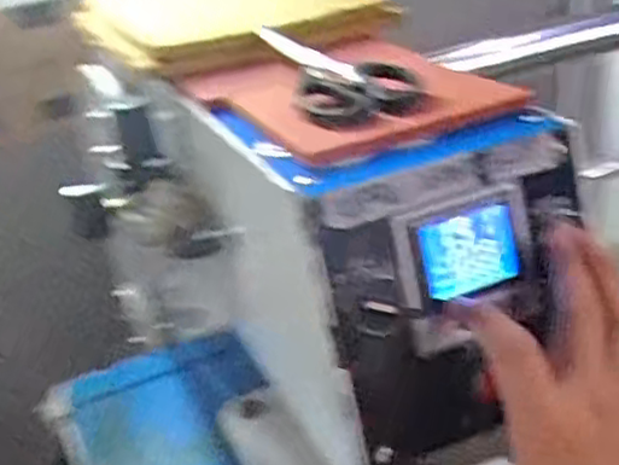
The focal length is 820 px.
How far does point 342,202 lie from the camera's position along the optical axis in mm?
389

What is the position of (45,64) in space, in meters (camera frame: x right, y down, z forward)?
(-0.306, -0.194, 0.956)

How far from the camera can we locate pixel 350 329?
1.317 feet

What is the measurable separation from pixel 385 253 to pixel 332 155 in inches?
2.30

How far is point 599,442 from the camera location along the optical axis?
0.36 meters

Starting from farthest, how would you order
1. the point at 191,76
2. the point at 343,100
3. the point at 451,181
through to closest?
the point at 191,76 > the point at 343,100 > the point at 451,181

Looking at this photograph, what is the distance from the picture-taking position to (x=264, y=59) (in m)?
0.55

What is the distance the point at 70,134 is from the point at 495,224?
713 millimetres

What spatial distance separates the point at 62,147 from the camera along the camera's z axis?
102.1 centimetres

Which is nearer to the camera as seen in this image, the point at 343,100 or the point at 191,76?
the point at 343,100

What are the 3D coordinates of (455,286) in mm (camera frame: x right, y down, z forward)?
(74, 27, 417)

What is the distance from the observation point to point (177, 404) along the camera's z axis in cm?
81.6

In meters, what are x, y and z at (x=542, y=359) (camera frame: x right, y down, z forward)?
(0.109, 0.059, 0.384)

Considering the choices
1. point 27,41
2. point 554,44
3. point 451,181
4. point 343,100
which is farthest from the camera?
point 27,41

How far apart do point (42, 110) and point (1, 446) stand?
448 millimetres

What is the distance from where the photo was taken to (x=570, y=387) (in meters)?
0.39

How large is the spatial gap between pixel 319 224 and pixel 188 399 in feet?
1.58

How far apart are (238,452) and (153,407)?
0.19 meters

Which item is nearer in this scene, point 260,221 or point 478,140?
point 478,140

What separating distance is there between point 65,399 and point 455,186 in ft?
1.88

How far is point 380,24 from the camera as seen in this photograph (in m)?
0.64

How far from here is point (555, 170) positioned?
0.43m
